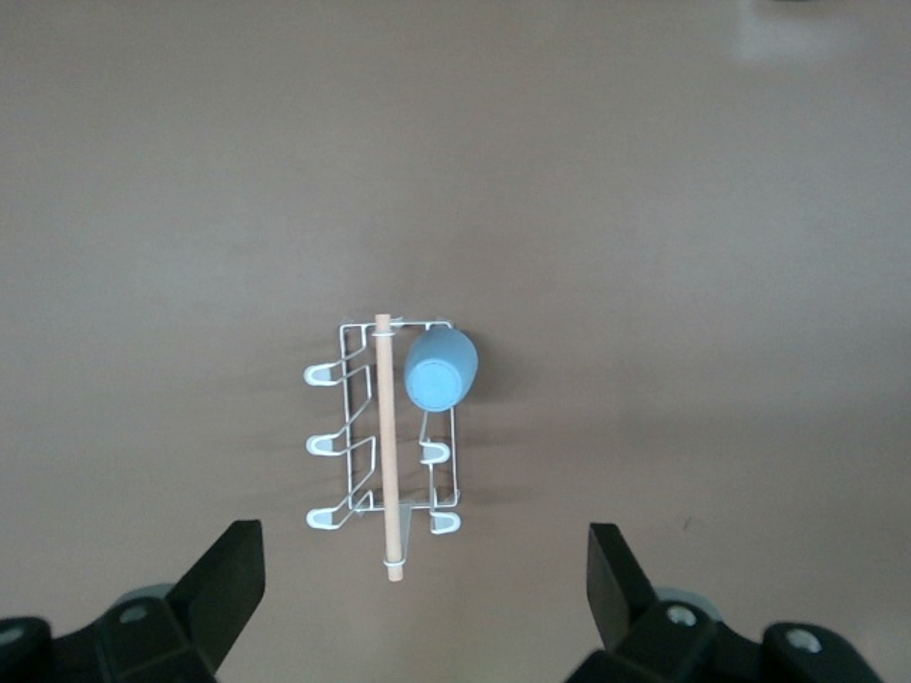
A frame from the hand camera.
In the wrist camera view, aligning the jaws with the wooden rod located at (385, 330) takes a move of 5.7 cm to the left and 4.8 cm up.
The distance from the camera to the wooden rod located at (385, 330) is 49.6 cm.
